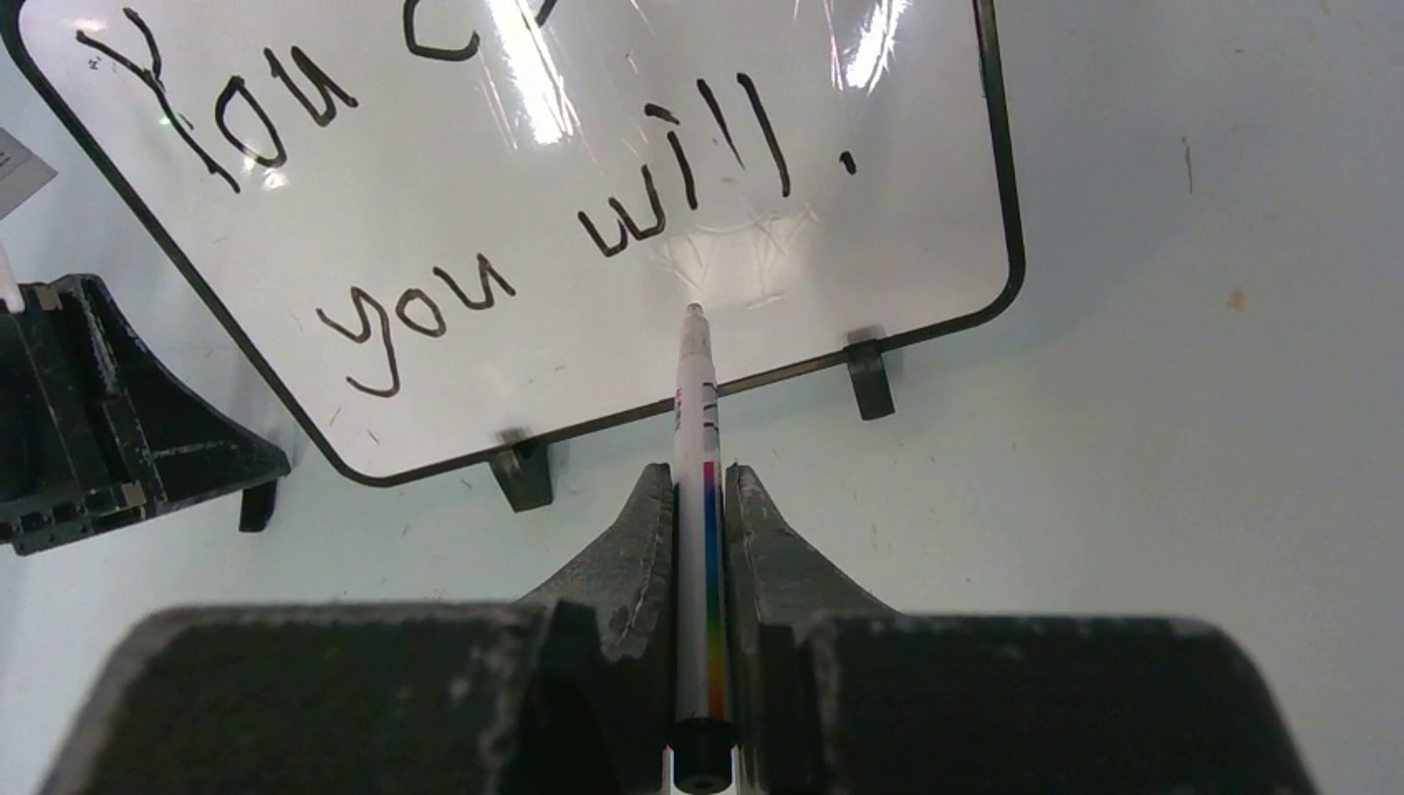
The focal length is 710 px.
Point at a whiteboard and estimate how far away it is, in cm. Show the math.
Location: (446, 186)
Edges: (161, 242), (1019, 242)
Size in the image = 1019 − 161 = 858 px
Real size ≈ 31.2 cm
Distance = focal length × real size / size in the image = 710 × 31.2 / 858 = 25.8 cm
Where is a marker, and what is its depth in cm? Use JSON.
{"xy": [704, 736], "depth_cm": 8.7}
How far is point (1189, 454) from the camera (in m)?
0.256
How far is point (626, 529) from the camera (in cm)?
10.6
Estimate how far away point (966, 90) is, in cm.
22.3
